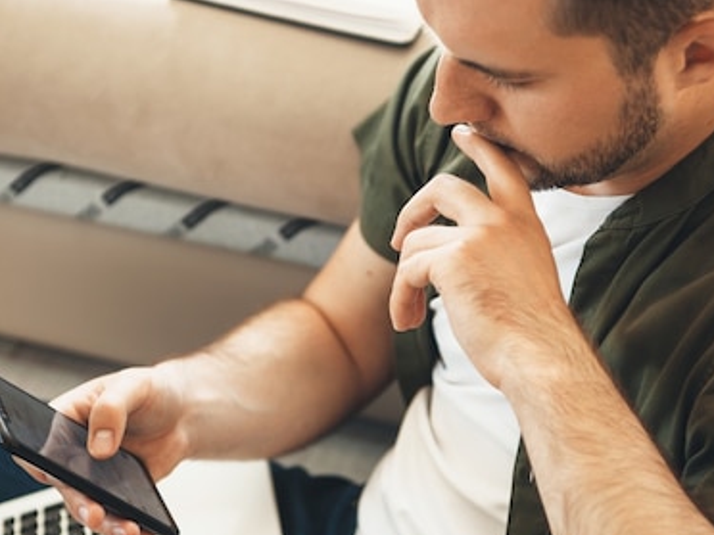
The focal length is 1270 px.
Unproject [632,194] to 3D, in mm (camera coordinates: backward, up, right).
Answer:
(-899, 51, 192)

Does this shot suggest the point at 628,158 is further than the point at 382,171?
No

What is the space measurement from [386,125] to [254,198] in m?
0.25

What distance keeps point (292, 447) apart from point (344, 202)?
0.27 metres

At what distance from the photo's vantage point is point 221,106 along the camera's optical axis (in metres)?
1.25

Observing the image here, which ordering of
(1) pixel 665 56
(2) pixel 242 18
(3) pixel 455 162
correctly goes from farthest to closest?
(2) pixel 242 18 → (3) pixel 455 162 → (1) pixel 665 56

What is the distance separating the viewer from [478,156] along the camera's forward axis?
35.6 inches

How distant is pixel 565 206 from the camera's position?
3.14 feet

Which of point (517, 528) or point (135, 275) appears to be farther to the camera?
point (135, 275)

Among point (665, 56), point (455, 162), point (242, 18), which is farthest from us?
point (242, 18)

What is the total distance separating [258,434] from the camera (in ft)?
3.58

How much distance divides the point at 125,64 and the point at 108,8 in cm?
7

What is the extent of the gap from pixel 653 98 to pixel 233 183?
0.57 metres

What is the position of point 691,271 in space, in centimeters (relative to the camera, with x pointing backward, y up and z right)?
(-85, 0, 22)

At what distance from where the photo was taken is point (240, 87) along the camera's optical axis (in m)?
1.24

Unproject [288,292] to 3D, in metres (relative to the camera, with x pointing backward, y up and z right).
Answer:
(-1.41, -0.03, -0.08)

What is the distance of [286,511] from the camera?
1.11 m

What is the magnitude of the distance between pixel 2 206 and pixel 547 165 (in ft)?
2.63

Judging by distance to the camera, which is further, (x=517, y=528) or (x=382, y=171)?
(x=382, y=171)

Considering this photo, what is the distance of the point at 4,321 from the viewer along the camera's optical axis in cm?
159

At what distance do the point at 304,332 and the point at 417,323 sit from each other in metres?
0.22

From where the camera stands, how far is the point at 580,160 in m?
0.86

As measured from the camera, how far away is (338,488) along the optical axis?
1.17m
